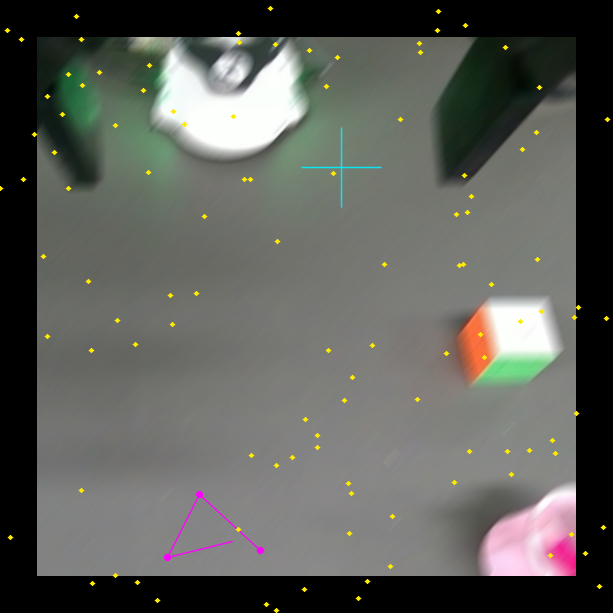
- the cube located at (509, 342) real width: 8.6 centimetres
